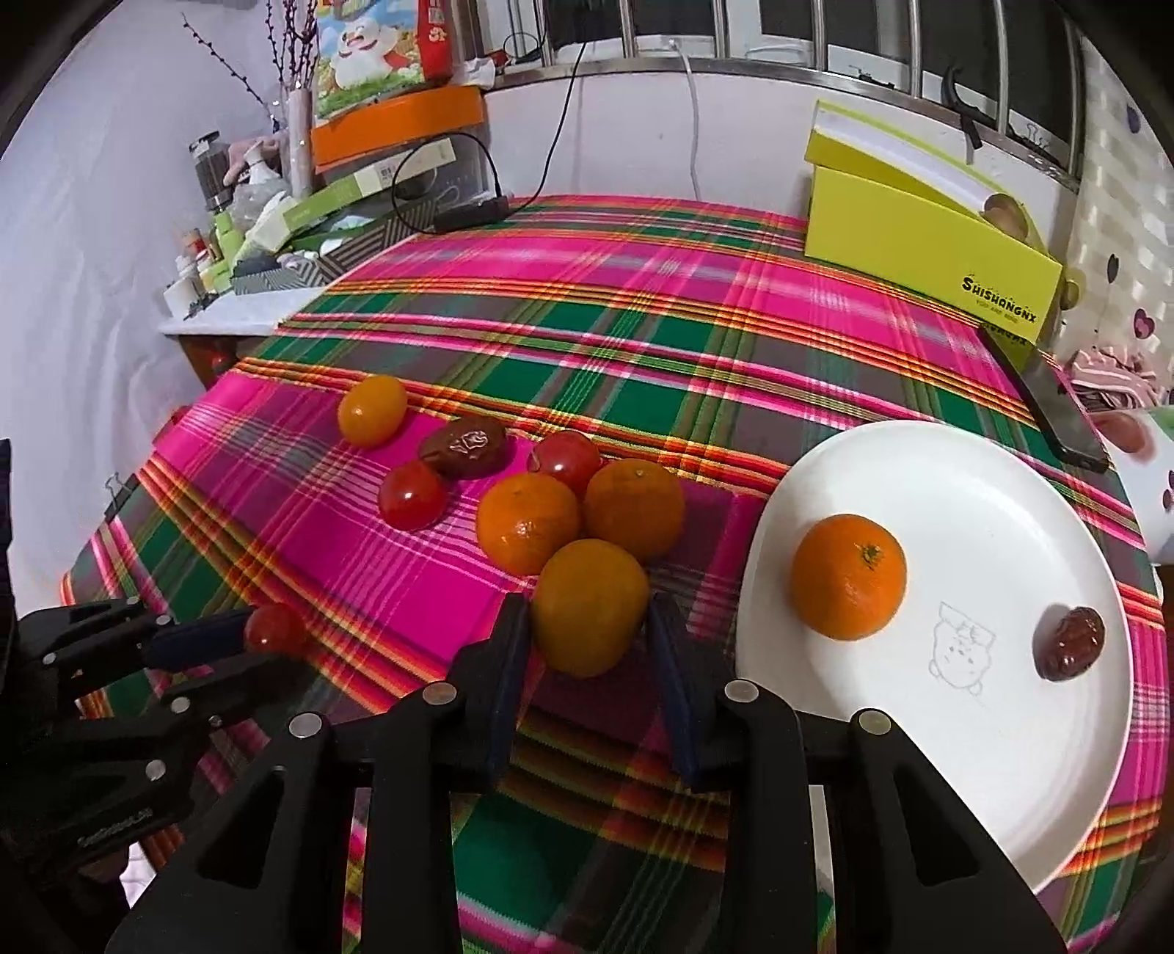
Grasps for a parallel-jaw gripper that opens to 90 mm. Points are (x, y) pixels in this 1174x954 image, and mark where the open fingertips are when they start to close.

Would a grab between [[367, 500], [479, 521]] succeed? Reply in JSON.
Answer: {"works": true}

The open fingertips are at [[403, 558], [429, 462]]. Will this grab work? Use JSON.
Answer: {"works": false, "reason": "blocked"}

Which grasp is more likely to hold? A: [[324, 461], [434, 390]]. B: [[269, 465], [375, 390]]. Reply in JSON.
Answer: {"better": "A", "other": "misses"}

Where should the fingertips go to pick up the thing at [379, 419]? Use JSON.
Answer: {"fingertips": [[335, 459], [422, 393]]}

